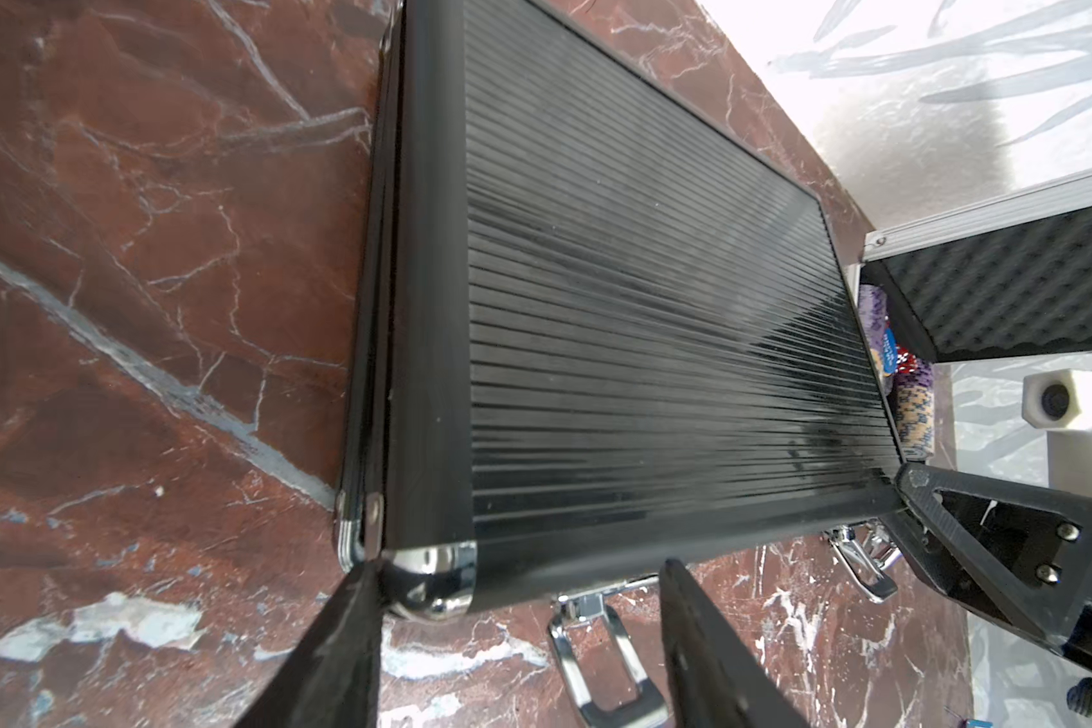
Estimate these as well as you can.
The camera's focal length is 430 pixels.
the chrome corner cap at [429, 573] breadth (millimetres)	18
